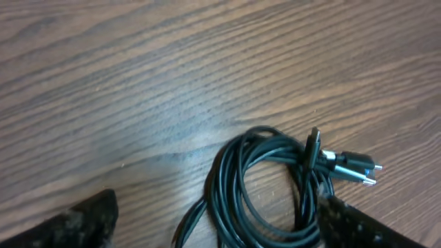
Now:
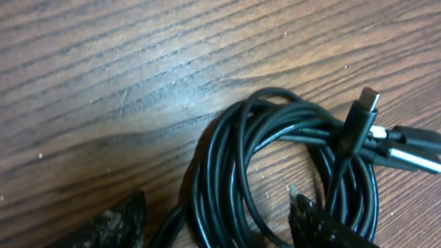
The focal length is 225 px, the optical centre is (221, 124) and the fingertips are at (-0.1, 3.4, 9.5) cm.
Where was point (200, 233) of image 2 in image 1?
[216, 216]
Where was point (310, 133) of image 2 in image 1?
[285, 155]
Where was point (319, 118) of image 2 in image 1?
[291, 146]
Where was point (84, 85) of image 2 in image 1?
[148, 124]
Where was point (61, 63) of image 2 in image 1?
[136, 111]
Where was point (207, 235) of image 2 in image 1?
[221, 218]
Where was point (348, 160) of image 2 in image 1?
[309, 173]
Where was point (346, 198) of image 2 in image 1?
[313, 199]
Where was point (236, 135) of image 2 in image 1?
[237, 156]
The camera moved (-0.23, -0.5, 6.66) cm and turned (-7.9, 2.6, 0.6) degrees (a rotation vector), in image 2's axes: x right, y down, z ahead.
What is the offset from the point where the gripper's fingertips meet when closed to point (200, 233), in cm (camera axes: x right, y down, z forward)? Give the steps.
Match in image 1: (216, 216)
Lens distortion: small
With the camera's turn undone = (216, 216) rotated by (7.9, -2.6, -0.6) degrees = (207, 182)
Shift in y = 182 - 233 = -51 px
Pixels from centre = 182 - 124 = 58 px
Depth = (focal length · move down - pixels from centre · move ahead) / shift = (225 · (-0.5) - 58 · 6.66) / (-51) = (-112.5 - 386.28) / (-51) = -498.78 / (-51) = 9.8 cm
Right of the camera = (x - centre x) · depth / focal length = (200 - 221) · 9.8 / 225 = -0.9 cm
Down from the camera = (y - centre y) · depth / focal length = (233 - 124) · 9.8 / 225 = 4.7 cm
From the fingertips = (right, down, depth) - fingertips = (-0.9, 4.7, 9.8) - (-0.1, 3.4, 9.5) = (-0.8, 1.3, 0.3) cm
Is that point where the fingertips would close? maybe
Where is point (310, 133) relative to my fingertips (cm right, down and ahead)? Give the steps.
Match in image 1: (285, 155)
Lens distortion: small
With the camera's turn undone = (285, 155) rotated by (7.9, -2.6, -0.6) degrees = (274, 123)
Shift in x = 274 - 310 = -36 px
Pixels from centre = 274 - 221 = 53 px
Depth = (focal length · move right - pixels from centre · move ahead) / shift = (225 · (-0.23) - 53 · 6.66) / (-36) = (-51.75 - 352.98) / (-36) = -404.73 / (-36) = 11.2 cm
Right of the camera = (x - centre x) · depth / focal length = (310 - 221) · 11.2 / 225 = 4.4 cm
Down from the camera = (y - centre y) · depth / focal length = (133 - 124) · 11.2 / 225 = 0.4 cm
From the fingertips = (right, down, depth) - fingertips = (4.4, 0.4, 11.2) - (-0.1, 3.4, 9.5) = (4.5, -3.0, 1.7) cm
Is that point where the fingertips would close? no
